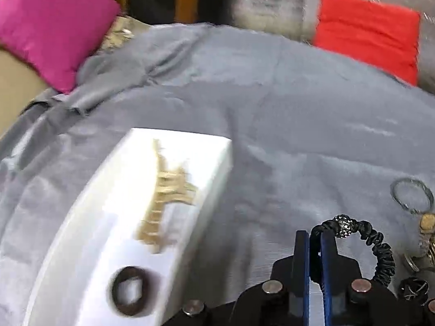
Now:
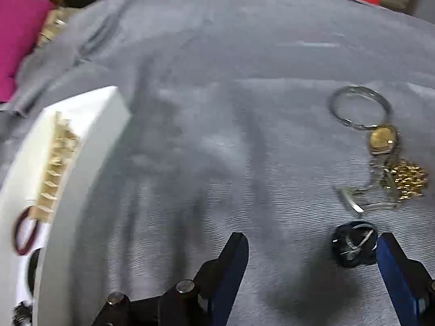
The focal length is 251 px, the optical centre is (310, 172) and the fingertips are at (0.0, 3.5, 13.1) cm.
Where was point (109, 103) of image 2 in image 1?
[224, 155]
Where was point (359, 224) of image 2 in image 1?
[415, 279]
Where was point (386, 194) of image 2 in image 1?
[430, 261]
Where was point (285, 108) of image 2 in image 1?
[360, 188]
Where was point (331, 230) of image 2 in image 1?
[397, 282]
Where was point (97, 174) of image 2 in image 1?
[208, 216]
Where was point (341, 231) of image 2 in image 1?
[405, 282]
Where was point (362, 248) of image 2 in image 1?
[418, 293]
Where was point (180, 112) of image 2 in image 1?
[274, 173]
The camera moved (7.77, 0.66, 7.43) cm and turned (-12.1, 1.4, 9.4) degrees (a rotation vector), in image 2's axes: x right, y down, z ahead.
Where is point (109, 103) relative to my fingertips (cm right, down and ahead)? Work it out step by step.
In image 1: (224, 155)
Lens distortion: too large to triangulate
Depth by eye ≈ 16.4 cm
Right of the camera ≈ -18.0 cm
Down from the camera ≈ -6.2 cm
Offset = (right, down, depth) − fingertips = (-18.0, -6.2, 16.4) − (0.0, 3.5, 13.1) = (-18.0, -9.7, 3.3) cm
Between the fingers? no
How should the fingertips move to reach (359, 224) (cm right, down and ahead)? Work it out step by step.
In image 1: (415, 279)
Lens distortion: too large to triangulate
Depth by eye ≈ 15.8 cm
Right of the camera ≈ 3.2 cm
Down from the camera ≈ 3.4 cm
Offset = (right, down, depth) − fingertips = (3.2, 3.4, 15.8) − (0.0, 3.5, 13.1) = (3.2, -0.1, 2.7) cm
Between the fingers? no
